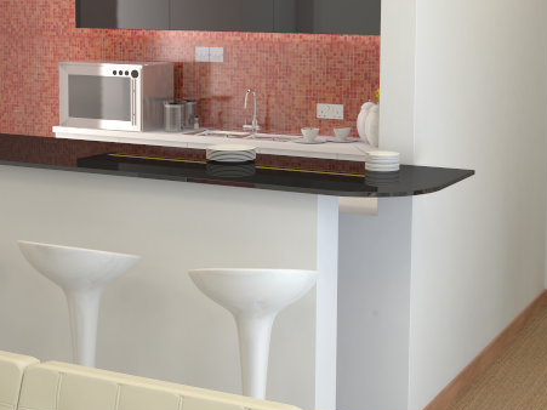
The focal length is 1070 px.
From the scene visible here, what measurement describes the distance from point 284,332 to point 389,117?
1017mm

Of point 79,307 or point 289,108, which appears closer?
point 79,307

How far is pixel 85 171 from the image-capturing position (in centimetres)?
433

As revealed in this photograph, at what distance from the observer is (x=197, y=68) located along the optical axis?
7762 millimetres

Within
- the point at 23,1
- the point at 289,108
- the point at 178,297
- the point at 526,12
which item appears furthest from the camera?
the point at 23,1

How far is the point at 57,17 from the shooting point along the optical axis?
827cm

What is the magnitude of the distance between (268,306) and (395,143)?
116cm

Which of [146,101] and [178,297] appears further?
[146,101]

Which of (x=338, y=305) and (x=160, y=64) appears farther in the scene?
(x=160, y=64)

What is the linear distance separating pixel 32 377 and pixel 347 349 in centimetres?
211

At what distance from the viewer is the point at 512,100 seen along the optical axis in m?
5.80

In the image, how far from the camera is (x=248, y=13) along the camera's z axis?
23.3 ft

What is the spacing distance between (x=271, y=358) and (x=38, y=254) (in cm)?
97

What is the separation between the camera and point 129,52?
26.3 ft

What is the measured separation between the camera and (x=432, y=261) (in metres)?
4.79

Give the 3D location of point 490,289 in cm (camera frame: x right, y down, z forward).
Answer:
(115, 44, 568)

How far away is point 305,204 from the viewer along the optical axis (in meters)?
4.02

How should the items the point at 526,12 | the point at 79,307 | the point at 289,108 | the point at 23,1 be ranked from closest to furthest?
1. the point at 79,307
2. the point at 526,12
3. the point at 289,108
4. the point at 23,1

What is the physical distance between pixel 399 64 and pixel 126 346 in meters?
1.62

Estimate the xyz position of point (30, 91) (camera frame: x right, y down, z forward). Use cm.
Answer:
(-191, -90, 849)

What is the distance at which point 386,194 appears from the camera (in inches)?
150

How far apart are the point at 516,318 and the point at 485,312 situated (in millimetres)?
639

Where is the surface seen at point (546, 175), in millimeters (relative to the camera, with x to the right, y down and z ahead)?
(1706, -185, 6653)
